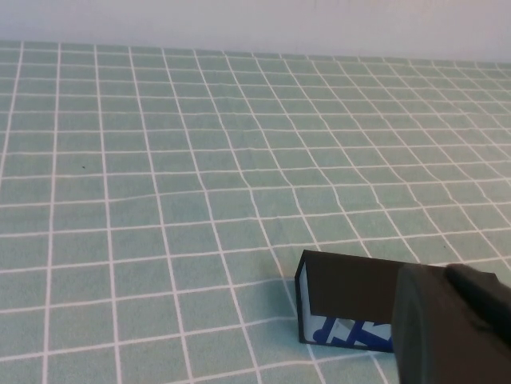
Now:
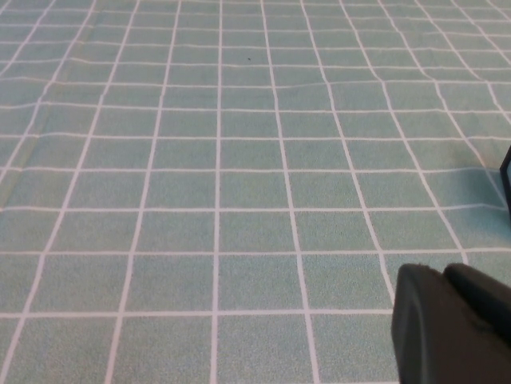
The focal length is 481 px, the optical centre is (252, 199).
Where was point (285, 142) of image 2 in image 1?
[115, 265]
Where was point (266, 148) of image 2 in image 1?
[96, 275]
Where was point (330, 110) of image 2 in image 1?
[159, 224]
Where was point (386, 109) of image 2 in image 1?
[208, 219]
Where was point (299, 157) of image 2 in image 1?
[127, 282]
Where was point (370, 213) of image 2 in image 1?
[186, 337]
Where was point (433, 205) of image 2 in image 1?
[239, 322]
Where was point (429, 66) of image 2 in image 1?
[247, 168]
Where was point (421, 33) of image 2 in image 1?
[243, 131]
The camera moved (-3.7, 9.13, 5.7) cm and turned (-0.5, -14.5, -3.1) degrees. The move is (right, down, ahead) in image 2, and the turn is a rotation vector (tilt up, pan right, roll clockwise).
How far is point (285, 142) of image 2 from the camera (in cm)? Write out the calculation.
Same point in image 1: (115, 265)
Lens distortion: small
Without the rotation = (115, 265) rotated by (0.5, 14.5, 3.1) degrees = (237, 254)
Shift in y = 254 − 142 = 112 px
Pixels from centre = 254 − 199 = 55 px
Depth = (focal length × move down − pixels from centre × move ahead) ÷ shift = (481 × 9.13 − 55 × 5.7) ÷ 112 = (4391.53 − 313.5) ÷ 112 = 4078.03 ÷ 112 = 36.4 cm
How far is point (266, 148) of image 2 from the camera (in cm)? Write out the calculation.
Same point in image 1: (96, 275)
Lens distortion: small
Without the rotation = (96, 275) rotated by (0.5, 14.5, 3.1) degrees = (219, 262)
Shift in y = 262 − 148 = 114 px
Pixels from centre = 262 − 199 = 63 px
Depth = (focal length × move down − pixels from centre × move ahead) ÷ shift = (481 × 9.13 − 63 × 5.7) ÷ 114 = (4391.53 − 359.1) ÷ 114 = 4032.43 ÷ 114 = 35.4 cm
